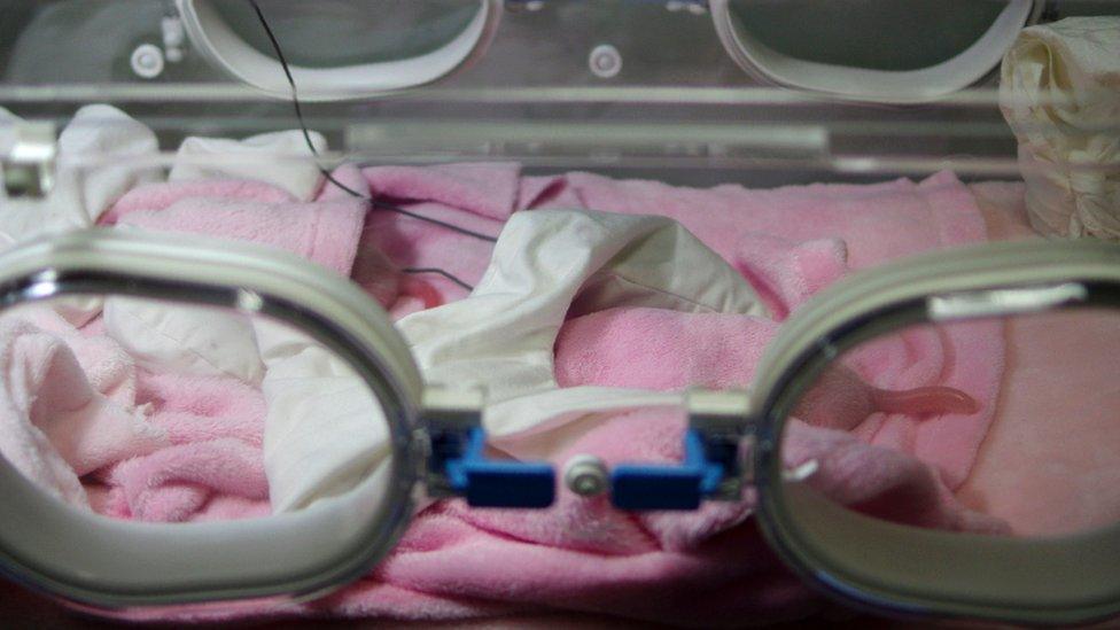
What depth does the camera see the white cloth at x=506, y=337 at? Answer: 91.6 cm
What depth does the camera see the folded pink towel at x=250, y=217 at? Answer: 98.9 cm
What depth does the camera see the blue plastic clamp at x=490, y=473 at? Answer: 72.2 cm
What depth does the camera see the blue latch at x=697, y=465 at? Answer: 72.5 cm
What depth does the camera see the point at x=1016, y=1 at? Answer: 105.7 cm
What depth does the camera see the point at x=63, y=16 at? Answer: 110.1 cm
